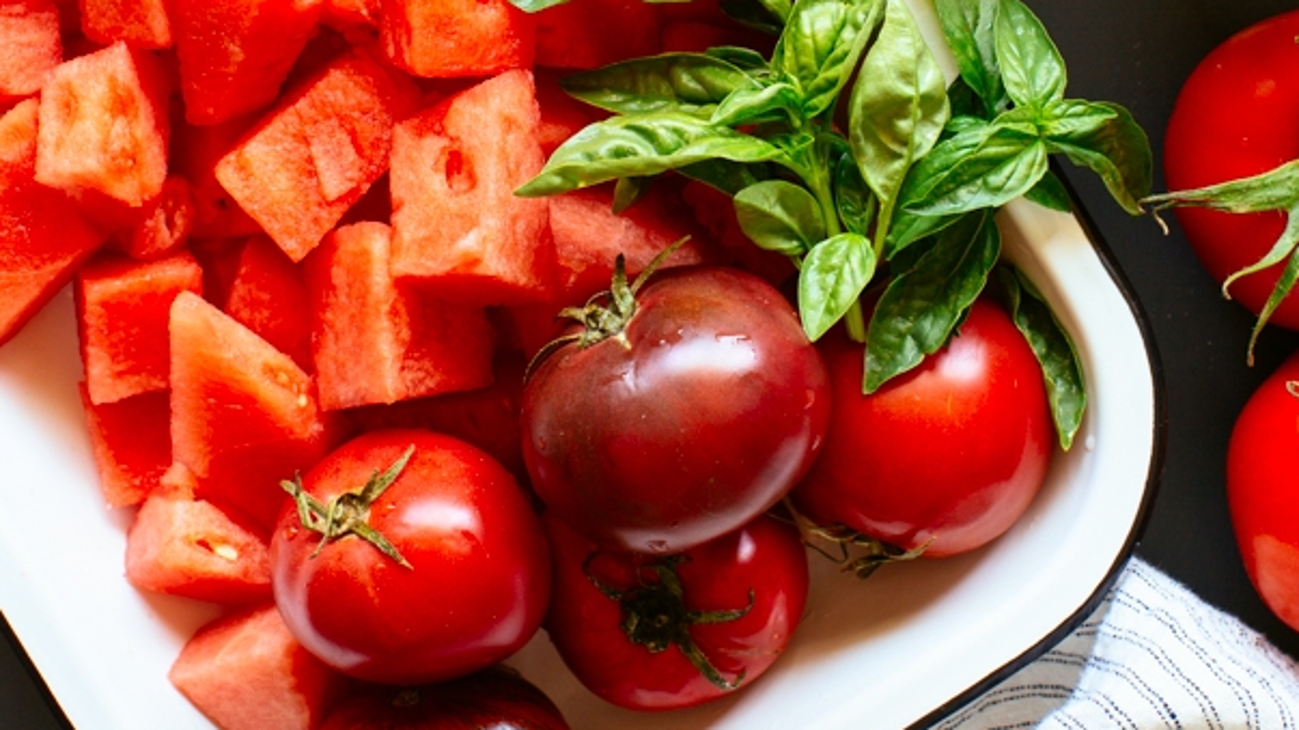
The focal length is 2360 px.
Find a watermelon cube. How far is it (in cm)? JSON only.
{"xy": [238, 410], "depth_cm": 50.1}
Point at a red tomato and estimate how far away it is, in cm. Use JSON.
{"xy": [677, 414], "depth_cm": 44.9}
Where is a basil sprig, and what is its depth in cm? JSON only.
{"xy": [834, 78], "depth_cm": 46.8}
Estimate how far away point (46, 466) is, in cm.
51.8
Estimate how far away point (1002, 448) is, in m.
0.480
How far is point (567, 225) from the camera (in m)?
0.494
